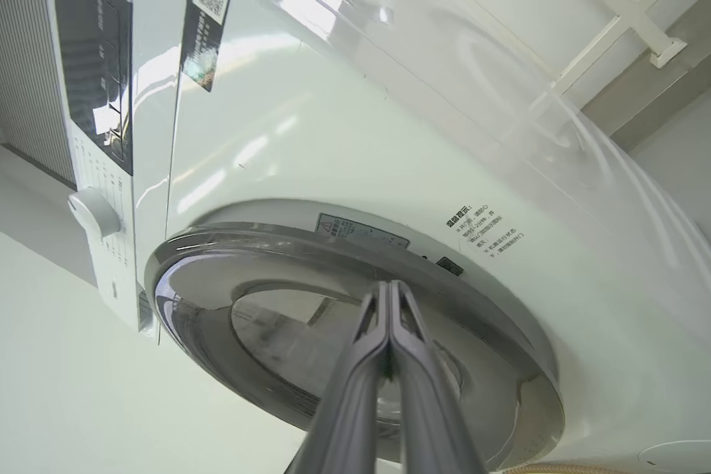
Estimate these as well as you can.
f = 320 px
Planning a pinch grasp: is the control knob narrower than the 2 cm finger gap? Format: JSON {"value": false}
